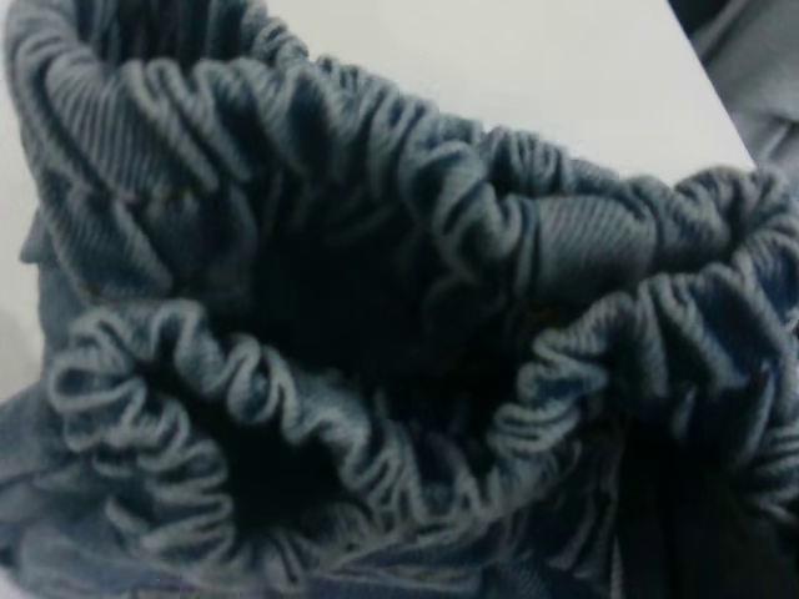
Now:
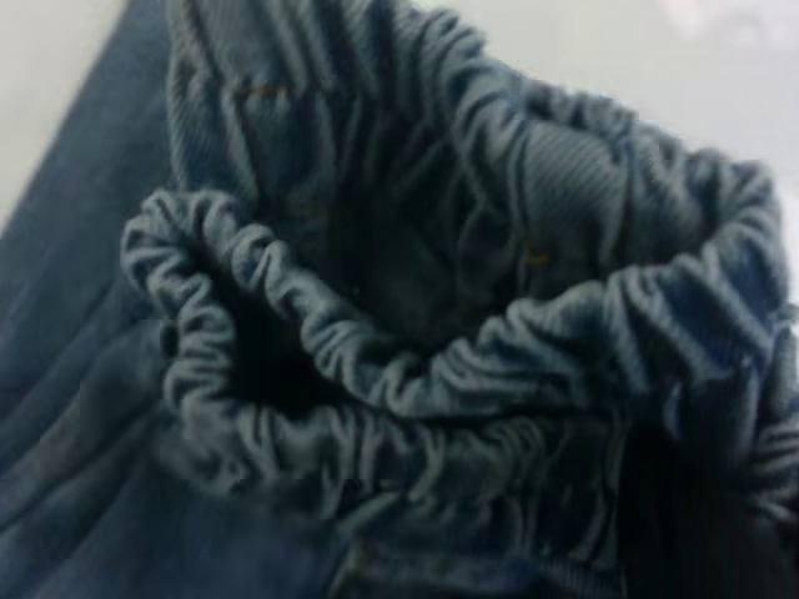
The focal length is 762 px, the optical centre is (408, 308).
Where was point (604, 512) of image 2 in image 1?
moved
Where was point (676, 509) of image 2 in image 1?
on the gripper
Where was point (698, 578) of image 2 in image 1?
on the gripper
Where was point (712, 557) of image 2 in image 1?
on the gripper
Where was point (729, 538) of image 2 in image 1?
on the gripper
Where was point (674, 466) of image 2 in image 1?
on the gripper
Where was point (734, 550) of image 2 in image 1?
on the gripper
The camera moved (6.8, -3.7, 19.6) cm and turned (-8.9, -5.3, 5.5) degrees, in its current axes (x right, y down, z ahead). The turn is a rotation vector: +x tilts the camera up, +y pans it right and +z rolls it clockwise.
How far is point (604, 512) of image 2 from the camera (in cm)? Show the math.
In image 1: it moved, so can't triangulate
Depth ≈ 12.4 cm
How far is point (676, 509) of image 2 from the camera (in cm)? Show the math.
In image 1: it moves with the camera, so can't triangulate
Depth ≈ 10.0 cm
